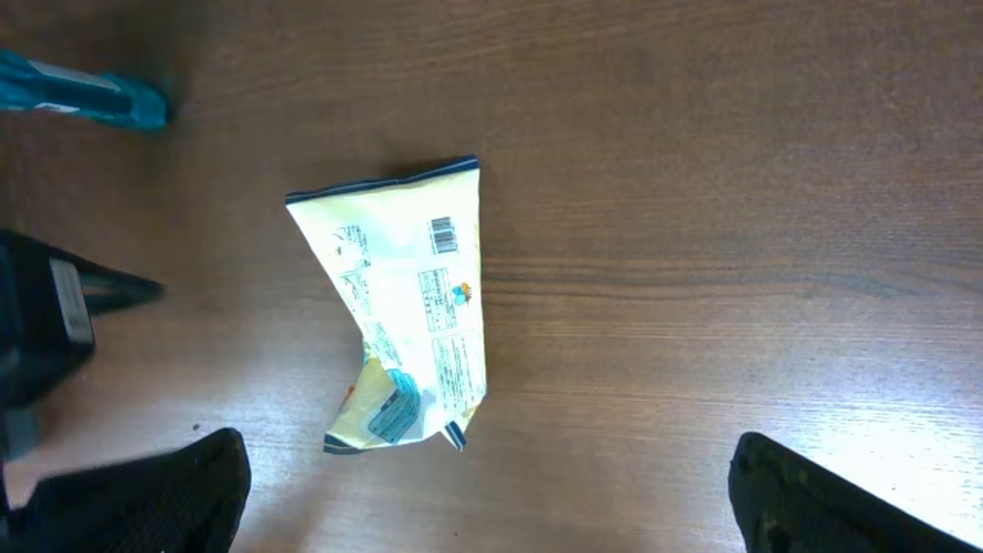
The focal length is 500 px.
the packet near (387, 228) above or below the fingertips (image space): above
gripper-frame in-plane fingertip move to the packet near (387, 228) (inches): 2.8 to the left / 1.7 down
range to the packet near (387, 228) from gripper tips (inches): 10.6
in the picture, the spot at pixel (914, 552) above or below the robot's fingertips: below
